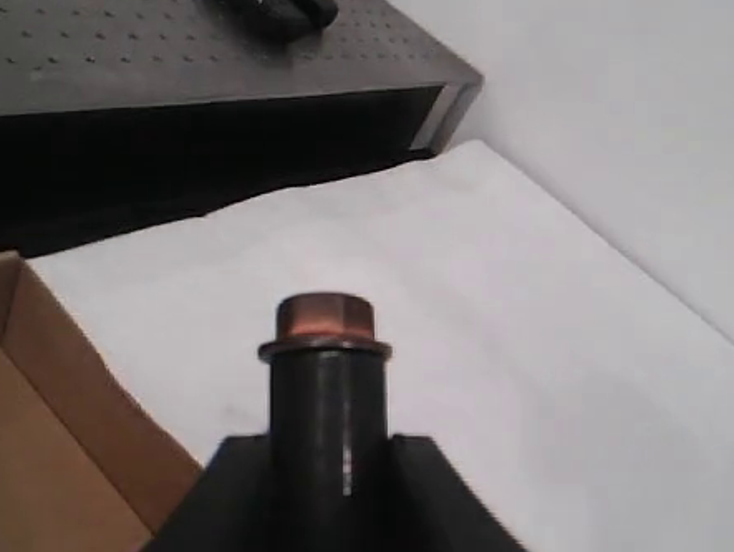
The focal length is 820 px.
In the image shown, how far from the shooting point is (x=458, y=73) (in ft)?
2.124

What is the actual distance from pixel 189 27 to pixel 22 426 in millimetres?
270

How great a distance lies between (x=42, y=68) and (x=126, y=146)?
0.056m

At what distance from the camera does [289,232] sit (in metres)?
0.461

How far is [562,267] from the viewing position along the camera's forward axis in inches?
23.35

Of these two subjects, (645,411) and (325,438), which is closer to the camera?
(325,438)

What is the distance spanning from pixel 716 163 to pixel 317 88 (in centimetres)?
34.2

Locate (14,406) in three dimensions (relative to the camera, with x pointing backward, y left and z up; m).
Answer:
(-0.291, 0.128, -0.048)

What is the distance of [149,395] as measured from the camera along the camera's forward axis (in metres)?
0.327

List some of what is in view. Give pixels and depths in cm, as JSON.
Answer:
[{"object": "cardboard box", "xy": [93, 397], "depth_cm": 29.3}]

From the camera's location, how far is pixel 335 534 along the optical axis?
0.338ft

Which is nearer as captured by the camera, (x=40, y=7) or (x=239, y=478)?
(x=239, y=478)

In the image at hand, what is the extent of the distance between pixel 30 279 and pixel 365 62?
330 mm

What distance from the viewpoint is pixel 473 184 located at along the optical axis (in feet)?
2.040

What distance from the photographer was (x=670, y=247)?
2.274ft

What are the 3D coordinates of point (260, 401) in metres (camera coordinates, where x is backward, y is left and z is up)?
(-0.354, 0.046, -0.055)

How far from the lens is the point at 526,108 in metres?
0.737

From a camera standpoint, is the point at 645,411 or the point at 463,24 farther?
the point at 463,24
